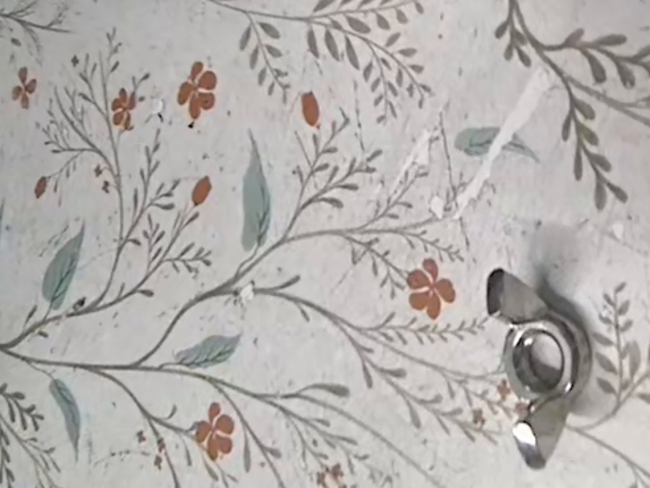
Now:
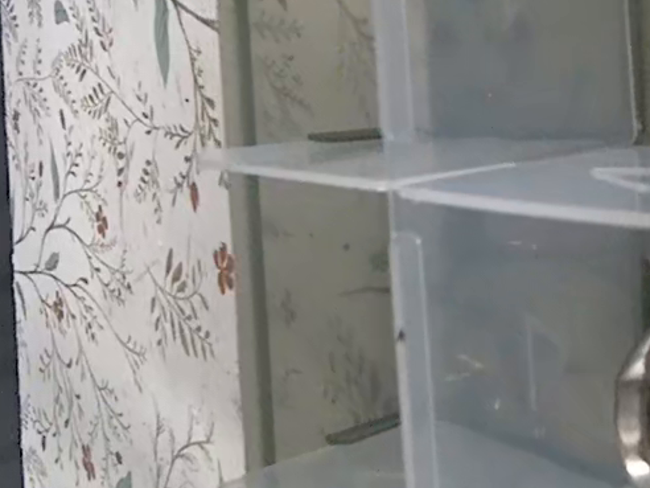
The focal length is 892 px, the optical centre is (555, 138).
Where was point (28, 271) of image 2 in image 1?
out of view
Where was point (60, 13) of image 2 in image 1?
out of view
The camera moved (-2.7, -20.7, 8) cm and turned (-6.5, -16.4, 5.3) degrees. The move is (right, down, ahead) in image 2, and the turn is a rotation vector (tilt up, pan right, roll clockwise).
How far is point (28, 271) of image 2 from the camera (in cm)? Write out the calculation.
Same point in image 1: out of view, so can't triangulate
Depth by eye ≈ 49.7 cm
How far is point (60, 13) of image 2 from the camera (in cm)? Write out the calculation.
Same point in image 1: out of view, so can't triangulate
Depth by eye ≈ 42.7 cm
